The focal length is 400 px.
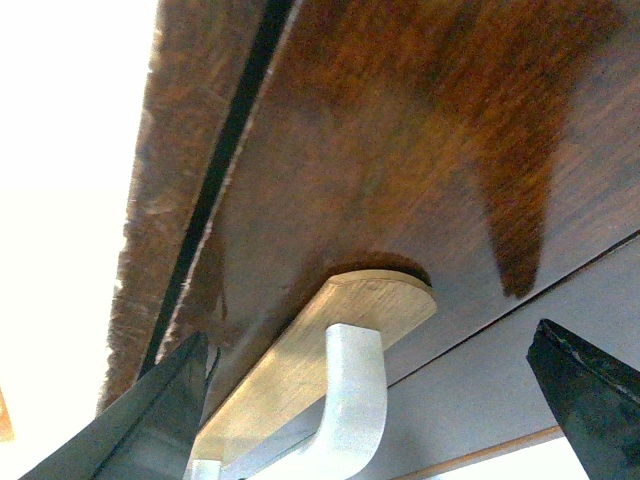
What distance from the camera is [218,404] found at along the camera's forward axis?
0.15 m

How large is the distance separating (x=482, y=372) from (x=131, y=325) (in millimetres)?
111

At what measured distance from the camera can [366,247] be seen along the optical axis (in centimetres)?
7.9

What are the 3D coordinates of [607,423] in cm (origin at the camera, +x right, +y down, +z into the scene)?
(5.6, 3.5, 7.6)

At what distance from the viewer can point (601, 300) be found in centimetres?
9.8

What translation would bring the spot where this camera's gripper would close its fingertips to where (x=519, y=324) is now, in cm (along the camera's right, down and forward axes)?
(4.6, -0.1, 0.7)

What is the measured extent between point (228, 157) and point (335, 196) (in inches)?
0.74

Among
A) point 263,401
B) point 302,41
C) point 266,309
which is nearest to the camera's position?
point 302,41

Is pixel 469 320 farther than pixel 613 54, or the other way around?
pixel 469 320

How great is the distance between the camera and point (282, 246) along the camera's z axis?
0.257 ft

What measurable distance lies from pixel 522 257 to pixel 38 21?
9.2 cm

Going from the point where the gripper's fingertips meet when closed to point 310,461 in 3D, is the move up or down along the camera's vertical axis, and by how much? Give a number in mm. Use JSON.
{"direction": "down", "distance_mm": 27}

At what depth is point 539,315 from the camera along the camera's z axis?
10.3 centimetres

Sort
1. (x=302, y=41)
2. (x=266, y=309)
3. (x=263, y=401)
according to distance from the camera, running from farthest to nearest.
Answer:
(x=263, y=401) > (x=266, y=309) > (x=302, y=41)

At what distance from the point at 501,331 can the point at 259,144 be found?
87mm

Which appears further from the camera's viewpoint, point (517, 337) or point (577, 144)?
point (517, 337)

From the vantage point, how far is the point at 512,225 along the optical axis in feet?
0.25

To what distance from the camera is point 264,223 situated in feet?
0.24

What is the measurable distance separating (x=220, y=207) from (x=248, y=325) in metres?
0.04

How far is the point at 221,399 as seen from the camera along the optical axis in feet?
0.49

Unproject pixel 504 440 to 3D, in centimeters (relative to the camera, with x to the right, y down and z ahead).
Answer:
(9.5, 10.1, 20.4)

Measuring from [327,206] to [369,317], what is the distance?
3.5 cm

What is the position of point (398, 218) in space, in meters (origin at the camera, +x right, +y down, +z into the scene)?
(0.014, -0.005, 0.073)

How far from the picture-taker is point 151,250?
8.1cm

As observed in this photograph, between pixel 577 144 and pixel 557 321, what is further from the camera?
pixel 557 321

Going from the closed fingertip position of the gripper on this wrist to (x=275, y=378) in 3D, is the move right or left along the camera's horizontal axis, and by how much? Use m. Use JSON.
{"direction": "left", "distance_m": 0.022}

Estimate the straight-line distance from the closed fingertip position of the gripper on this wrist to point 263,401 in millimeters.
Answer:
58
